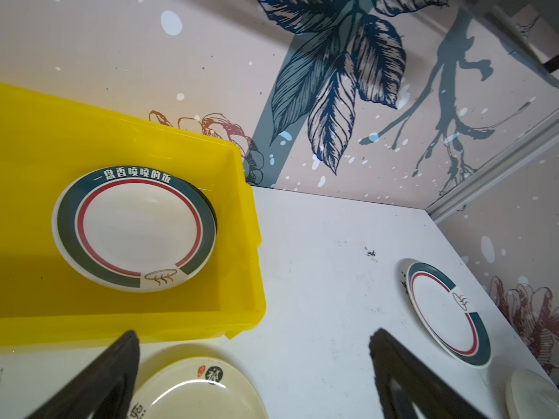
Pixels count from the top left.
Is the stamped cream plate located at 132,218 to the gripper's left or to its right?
left
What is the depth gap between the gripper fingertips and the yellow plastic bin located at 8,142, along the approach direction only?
233 mm
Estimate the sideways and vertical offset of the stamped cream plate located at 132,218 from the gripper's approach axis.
143 mm left, 53 mm down
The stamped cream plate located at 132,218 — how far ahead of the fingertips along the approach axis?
190 mm
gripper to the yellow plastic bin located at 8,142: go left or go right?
left
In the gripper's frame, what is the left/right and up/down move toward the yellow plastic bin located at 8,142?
296 mm left, 23 mm up
